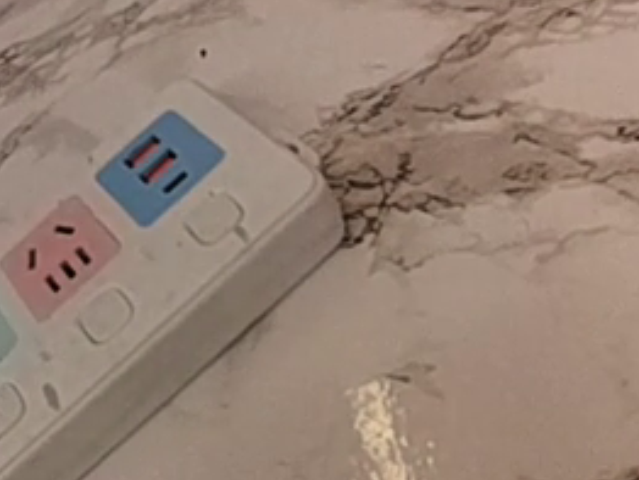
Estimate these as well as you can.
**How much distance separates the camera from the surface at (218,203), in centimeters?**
24.3

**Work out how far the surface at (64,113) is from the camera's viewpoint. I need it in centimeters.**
33.5

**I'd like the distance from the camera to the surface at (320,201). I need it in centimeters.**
23.9

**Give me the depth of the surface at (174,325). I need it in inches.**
9.0

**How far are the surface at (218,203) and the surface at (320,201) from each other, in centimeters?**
3.0

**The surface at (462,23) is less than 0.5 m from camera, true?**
yes

